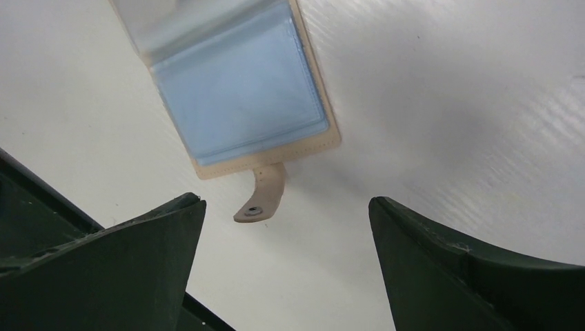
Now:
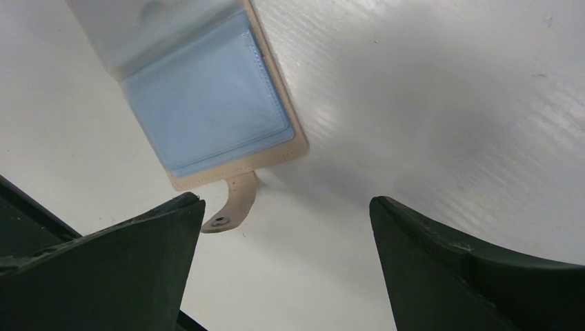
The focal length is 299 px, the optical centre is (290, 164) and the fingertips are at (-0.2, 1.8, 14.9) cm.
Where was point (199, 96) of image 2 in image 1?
[233, 84]
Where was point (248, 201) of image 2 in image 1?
[276, 191]
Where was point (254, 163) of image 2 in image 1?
[285, 153]
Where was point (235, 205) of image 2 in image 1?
[264, 196]
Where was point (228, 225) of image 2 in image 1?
[261, 216]
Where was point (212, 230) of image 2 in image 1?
[246, 220]
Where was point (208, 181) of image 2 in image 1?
[233, 171]
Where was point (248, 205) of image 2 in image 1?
[277, 195]
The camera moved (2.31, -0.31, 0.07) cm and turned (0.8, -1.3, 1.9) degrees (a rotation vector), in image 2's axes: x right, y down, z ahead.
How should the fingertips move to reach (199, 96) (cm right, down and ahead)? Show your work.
Same point in image 1: (233, 84)
Lens distortion: small
Corrected for the turn = (233, 84) rotated by (-0.8, 1.3, -1.9) degrees = (238, 91)
Disparity in x = 238 - 199 = 39 px
Pixels from centre = 238 - 290 = -52 px
Depth = (focal length * move right - pixels from centre * move ahead) / disparity = (299 * 2.31 - (-52) * 0.07) / 39 = (690.69 - (-3.64)) / 39 = 694.33 / 39 = 17.8 cm
Right of the camera = (x - centre x) * depth / focal length = (199 - 290) * 17.8 / 299 = -5.4 cm
Down from the camera = (y - centre y) * depth / focal length = (96 - 164) * 17.8 / 299 = -4.0 cm
Offset = (right, down, depth) - fingertips = (-5.4, -4.0, 17.8) - (-0.2, 1.8, 14.9) = (-5.2, -5.8, 2.9) cm
If I closed now, would that point be between the fingertips? no
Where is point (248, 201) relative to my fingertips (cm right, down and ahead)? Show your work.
Same point in image 1: (276, 191)
Lens distortion: small
Corrected for the turn = (276, 191) rotated by (-0.8, 1.3, -1.9) degrees = (284, 196)
Disparity in x = 284 - 248 = 36 px
Pixels from centre = 284 - 290 = -6 px
Depth = (focal length * move right - pixels from centre * move ahead) / disparity = (299 * 2.31 - (-6) * 0.07) / 36 = (690.69 - (-0.42)) / 36 = 691.11 / 36 = 19.2 cm
Right of the camera = (x - centre x) * depth / focal length = (248 - 290) * 19.2 / 299 = -2.7 cm
Down from the camera = (y - centre y) * depth / focal length = (201 - 164) * 19.2 / 299 = 2.4 cm
Offset = (right, down, depth) - fingertips = (-2.7, 2.4, 19.2) - (-0.2, 1.8, 14.9) = (-2.5, 0.6, 4.3) cm
If I closed now, would that point be between the fingertips? no
